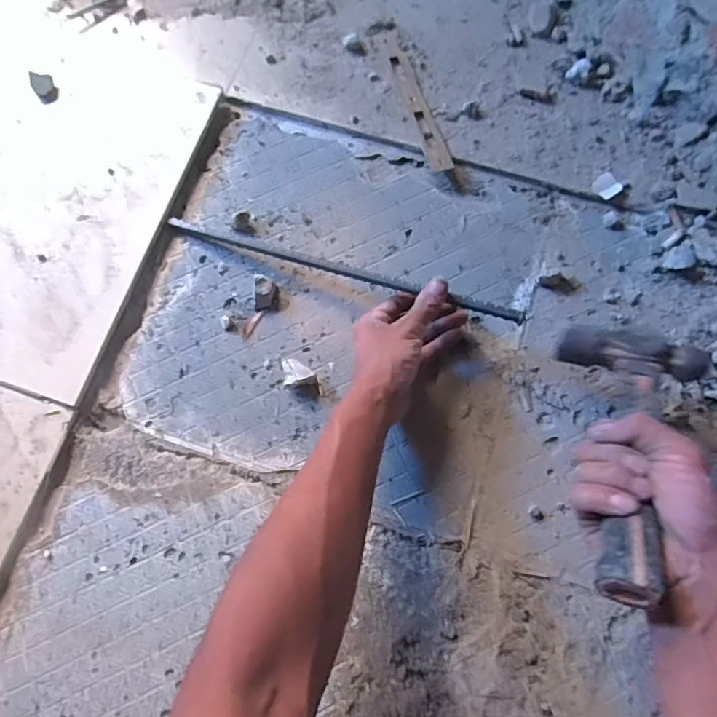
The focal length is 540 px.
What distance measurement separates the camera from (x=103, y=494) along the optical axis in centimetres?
49.2

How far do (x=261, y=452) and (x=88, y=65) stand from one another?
49.8 cm

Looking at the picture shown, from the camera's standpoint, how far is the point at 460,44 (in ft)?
2.17

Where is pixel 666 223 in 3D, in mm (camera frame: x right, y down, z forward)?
(321, -140, 591)

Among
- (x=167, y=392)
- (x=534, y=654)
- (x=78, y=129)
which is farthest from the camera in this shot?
(x=78, y=129)

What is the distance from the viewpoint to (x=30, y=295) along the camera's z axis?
0.53 m

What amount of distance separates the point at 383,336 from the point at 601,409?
8.98 inches

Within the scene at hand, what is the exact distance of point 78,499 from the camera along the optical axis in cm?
48.8

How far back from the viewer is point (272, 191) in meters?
0.60

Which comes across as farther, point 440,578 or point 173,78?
point 173,78

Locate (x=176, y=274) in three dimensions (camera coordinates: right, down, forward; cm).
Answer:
(-19.5, -8.9, 56.4)

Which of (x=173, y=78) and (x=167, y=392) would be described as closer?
(x=167, y=392)

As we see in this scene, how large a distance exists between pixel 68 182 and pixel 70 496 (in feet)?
1.11

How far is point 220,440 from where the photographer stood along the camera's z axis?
51.2 cm

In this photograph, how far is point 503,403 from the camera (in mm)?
536

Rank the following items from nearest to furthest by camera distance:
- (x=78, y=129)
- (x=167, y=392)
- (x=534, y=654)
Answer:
1. (x=534, y=654)
2. (x=167, y=392)
3. (x=78, y=129)

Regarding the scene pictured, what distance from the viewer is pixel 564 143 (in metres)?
0.62

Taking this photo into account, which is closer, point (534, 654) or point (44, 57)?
point (534, 654)

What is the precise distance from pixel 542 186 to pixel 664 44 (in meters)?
0.18

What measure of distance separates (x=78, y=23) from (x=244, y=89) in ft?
0.74

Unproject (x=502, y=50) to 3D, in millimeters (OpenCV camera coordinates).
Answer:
(168, -361, 661)

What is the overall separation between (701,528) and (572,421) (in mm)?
207

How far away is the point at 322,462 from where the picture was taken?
38.7 centimetres
